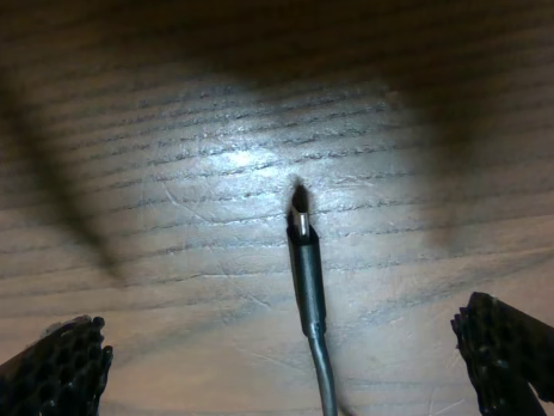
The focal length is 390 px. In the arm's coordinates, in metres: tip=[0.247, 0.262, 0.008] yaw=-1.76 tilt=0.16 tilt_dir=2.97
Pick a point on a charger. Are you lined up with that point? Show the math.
Charger: at (305, 273)
Where the gripper would land: (267, 283)
Gap right in the image ≈ 0.010 m
Gap up in the image ≈ 0.006 m
Image right, in the arm's axes = (cos(yaw), sin(yaw)) = (cos(-1.76), sin(-1.76)) = (-0.188, -0.982)
Image up, in the arm's axes = (-sin(yaw), cos(yaw)) = (0.982, -0.188)
Move = gap right × image right + gap up × image up = 0.010 × (-0.188, -0.982) + 0.006 × (0.982, -0.188) = (0.004, -0.011) m
Goal = tip + move = (0.247, 0.262) + (0.004, -0.011) = (0.251, 0.251) m
Distance to move = √(0.004² + (-0.011)²) = 0.012 m
Lined up (within 0.02 m)? 0.012 < 0.02, so yes
